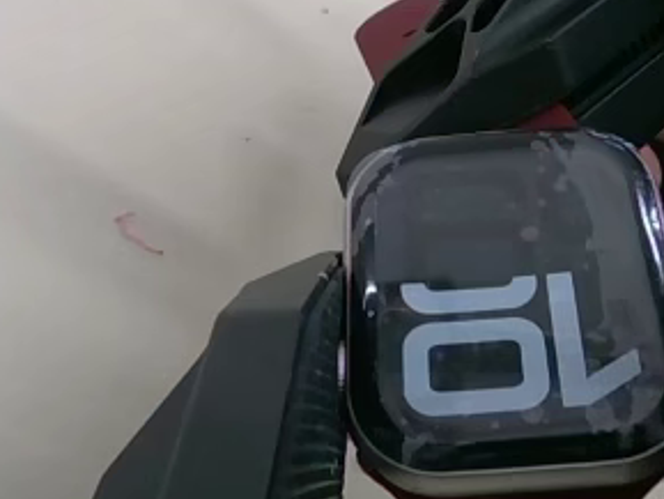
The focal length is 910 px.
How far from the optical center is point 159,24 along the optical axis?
8.40 inches

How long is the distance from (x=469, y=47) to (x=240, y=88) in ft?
0.387

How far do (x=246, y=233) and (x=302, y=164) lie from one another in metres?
0.032

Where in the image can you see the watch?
(518,311)

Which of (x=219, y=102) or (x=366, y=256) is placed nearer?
(x=366, y=256)

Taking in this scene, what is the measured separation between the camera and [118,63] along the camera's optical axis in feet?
0.647

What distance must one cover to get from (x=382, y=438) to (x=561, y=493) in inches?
0.69

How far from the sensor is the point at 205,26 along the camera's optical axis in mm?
223

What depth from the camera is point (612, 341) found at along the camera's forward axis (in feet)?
0.272

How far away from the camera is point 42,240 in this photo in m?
0.160

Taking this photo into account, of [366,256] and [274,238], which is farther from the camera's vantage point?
[274,238]

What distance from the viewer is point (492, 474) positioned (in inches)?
3.17

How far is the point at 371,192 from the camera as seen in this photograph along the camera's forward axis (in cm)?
9.8

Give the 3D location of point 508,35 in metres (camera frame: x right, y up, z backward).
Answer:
(0.021, 0.026, -0.105)

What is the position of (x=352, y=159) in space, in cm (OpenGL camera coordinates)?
(0.3, 1.2, -11.8)

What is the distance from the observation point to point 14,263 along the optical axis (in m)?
0.154

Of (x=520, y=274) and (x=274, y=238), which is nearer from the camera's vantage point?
(x=520, y=274)

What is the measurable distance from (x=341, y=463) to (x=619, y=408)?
0.088 feet
